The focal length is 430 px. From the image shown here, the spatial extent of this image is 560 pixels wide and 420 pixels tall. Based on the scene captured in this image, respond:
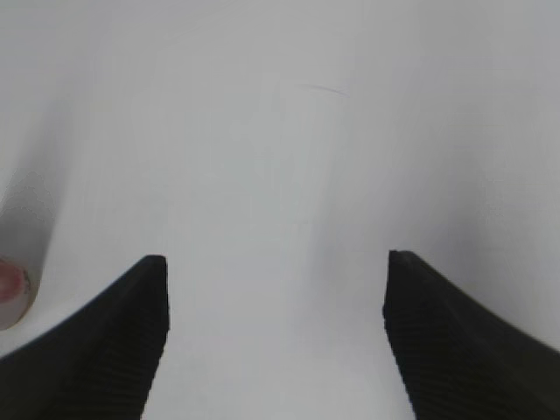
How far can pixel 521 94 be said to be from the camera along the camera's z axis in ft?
1.054

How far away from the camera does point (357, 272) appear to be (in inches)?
12.05

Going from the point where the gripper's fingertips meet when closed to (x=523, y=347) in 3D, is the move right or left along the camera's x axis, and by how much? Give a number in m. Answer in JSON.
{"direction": "right", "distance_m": 0.042}

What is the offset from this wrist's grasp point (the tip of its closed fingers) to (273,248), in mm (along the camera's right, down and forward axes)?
(-5, 15, 202)

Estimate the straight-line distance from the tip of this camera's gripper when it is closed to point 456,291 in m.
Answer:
0.048

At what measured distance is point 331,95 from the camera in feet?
1.158

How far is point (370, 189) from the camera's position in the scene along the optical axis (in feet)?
1.058

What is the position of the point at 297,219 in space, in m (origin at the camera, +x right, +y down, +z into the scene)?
(0.011, 0.019, 0.327)

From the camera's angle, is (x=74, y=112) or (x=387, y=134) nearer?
(x=387, y=134)

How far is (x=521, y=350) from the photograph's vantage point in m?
0.073

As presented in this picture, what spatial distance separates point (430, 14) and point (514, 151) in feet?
0.441

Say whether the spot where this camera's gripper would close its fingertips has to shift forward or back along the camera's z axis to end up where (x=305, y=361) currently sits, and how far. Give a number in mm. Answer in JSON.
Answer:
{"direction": "forward", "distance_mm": 174}

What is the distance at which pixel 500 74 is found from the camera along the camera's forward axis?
329 millimetres

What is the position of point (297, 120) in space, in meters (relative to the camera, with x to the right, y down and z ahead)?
(0.013, -0.061, 0.352)

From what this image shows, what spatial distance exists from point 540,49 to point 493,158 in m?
0.097

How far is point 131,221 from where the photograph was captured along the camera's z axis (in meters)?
0.354

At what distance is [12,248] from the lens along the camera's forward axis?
369 millimetres

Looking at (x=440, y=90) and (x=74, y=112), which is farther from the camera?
(x=74, y=112)

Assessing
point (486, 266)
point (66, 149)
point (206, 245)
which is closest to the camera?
point (486, 266)

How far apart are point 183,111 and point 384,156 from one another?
6.98 inches

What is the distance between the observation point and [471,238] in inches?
11.72

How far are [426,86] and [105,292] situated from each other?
30.6cm

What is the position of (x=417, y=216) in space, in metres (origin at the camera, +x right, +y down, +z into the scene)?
(0.098, 0.016, 0.309)

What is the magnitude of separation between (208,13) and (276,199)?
0.197 meters

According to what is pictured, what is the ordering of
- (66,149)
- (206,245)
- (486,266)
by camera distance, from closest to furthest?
1. (486,266)
2. (206,245)
3. (66,149)

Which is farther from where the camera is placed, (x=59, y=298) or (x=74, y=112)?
(x=74, y=112)

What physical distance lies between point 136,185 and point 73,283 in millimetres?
91
